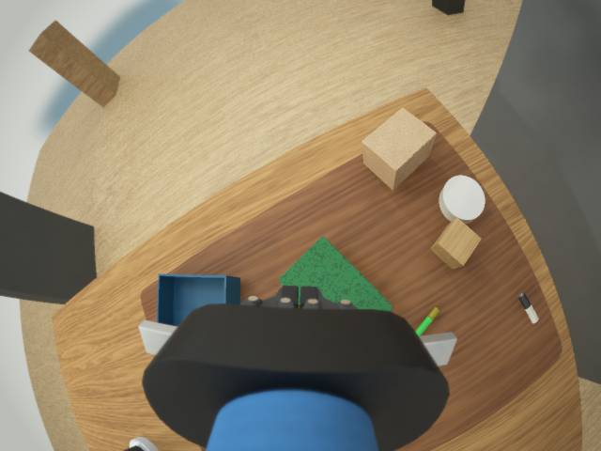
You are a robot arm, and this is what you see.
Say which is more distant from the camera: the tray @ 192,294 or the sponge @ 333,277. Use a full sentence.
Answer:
When the tray @ 192,294 and the sponge @ 333,277 are compared by camera distance, the farther is the tray.
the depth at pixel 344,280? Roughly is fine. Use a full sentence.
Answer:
Pixel 344,280 lies at roughly 25 cm from the camera.
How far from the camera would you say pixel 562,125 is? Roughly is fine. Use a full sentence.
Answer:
From where the picture was taken, pixel 562,125 is about 25 cm away.
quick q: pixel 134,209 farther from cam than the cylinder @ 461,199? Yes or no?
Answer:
yes
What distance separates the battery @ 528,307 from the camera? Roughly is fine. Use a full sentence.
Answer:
Measured from the camera, the battery @ 528,307 is 20 cm away.
